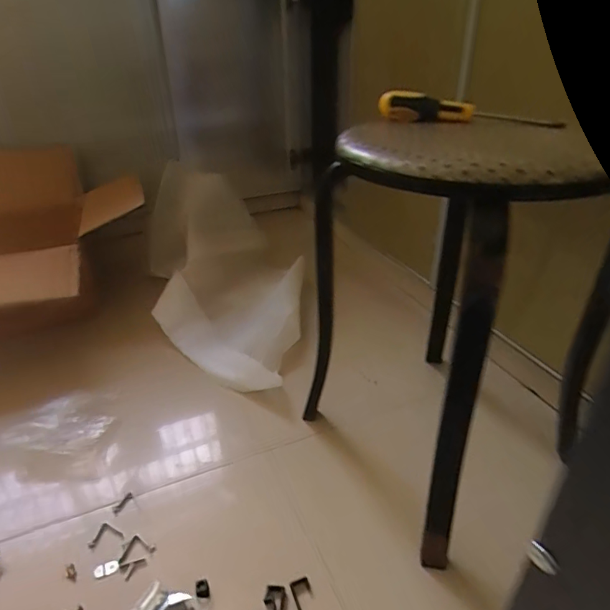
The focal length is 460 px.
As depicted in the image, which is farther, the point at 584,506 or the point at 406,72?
the point at 406,72

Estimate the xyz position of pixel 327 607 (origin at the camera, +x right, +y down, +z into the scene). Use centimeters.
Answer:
(2.6, 34.0, 51.4)

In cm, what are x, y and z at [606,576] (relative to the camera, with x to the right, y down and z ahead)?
(28.9, 26.0, 43.9)

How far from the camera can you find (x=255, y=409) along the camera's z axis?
0.79m

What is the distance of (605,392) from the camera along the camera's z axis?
1.523 feet

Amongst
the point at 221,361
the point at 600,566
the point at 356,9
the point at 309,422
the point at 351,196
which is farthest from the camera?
the point at 351,196

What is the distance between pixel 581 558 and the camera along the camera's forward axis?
1.482 ft

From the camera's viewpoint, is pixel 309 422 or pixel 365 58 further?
pixel 365 58

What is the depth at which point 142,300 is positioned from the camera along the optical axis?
1038 millimetres

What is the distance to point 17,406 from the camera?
0.97m

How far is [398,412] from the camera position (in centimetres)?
74.1

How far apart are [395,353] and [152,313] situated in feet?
1.76

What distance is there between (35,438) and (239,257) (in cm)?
64.1

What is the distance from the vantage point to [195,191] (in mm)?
1277

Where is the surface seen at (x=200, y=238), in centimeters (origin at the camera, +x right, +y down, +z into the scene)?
(-26.6, -17.1, 116.9)

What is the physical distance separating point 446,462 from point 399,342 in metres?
0.54

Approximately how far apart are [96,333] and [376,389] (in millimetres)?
580

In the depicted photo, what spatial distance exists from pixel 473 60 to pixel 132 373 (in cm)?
82.6

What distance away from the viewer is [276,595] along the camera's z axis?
0.52m

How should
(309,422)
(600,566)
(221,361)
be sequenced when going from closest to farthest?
(600,566), (309,422), (221,361)

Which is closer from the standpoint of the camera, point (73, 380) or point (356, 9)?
point (73, 380)

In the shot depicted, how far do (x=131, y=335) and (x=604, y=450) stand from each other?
2.732ft

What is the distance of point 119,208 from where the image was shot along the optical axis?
1.23 metres
